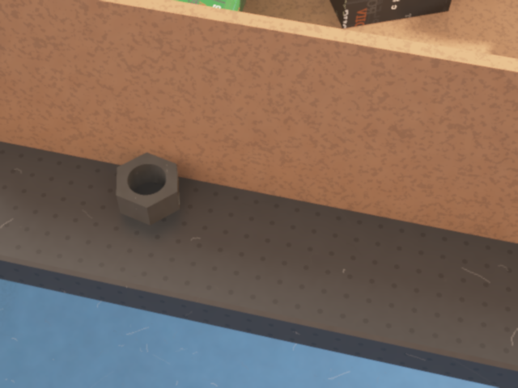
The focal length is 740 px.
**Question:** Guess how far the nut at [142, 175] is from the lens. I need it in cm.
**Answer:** 41.0 cm

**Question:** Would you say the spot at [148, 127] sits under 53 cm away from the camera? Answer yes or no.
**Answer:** yes

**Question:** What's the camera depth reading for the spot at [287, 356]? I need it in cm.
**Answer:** 115.4 cm

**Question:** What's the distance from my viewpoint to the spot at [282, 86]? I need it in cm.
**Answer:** 34.2 cm

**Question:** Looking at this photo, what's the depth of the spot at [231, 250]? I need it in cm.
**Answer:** 39.2 cm

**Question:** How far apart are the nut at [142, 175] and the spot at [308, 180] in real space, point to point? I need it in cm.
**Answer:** 9.2 cm

